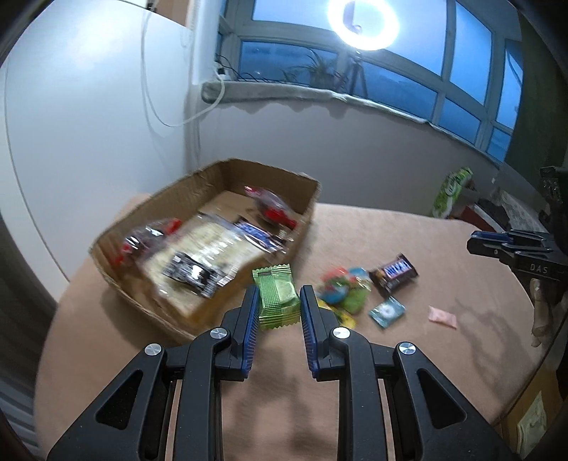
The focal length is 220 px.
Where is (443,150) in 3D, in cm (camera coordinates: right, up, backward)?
(70.6, 37.6, -69.5)

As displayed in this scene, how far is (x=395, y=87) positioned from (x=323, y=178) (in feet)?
3.780

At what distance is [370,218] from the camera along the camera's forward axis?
0.363 m

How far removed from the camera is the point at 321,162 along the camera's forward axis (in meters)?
0.743

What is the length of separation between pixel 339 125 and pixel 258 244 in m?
0.610

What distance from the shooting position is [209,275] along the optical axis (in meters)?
0.178

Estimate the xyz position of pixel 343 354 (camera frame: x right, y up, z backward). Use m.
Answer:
(0.024, -0.044, -0.072)

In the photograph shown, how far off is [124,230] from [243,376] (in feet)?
0.705

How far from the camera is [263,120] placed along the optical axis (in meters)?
0.642

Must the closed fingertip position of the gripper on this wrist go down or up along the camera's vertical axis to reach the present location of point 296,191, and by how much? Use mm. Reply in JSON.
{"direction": "up", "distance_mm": 103}

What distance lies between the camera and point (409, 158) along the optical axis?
0.729 meters

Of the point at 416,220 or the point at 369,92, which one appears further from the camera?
the point at 369,92

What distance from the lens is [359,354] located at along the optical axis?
0.217 ft

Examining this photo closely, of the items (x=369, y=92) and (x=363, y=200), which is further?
(x=369, y=92)

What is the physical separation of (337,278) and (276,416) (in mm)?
149

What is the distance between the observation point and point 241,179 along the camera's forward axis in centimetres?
35.0

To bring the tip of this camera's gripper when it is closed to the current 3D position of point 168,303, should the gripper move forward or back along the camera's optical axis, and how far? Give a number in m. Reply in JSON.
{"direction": "forward", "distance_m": 0.030}

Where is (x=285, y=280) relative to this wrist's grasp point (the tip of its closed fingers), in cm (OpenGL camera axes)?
(0.3, 0.9, 0.0)

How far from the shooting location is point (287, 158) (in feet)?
2.394

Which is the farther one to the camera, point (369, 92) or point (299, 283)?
point (369, 92)

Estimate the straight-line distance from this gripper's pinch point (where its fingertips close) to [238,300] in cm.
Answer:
8.9

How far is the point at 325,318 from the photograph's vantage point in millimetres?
93

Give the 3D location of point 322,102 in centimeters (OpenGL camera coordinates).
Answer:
(13.9, 44.0, -61.0)

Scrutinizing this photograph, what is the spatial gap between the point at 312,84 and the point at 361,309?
124.1 cm

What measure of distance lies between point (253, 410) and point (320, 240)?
0.229 meters

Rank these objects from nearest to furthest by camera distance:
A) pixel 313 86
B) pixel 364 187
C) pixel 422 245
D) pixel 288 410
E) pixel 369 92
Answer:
pixel 288 410, pixel 422 245, pixel 364 187, pixel 313 86, pixel 369 92

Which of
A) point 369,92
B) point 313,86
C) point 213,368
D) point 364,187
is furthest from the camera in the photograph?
point 369,92
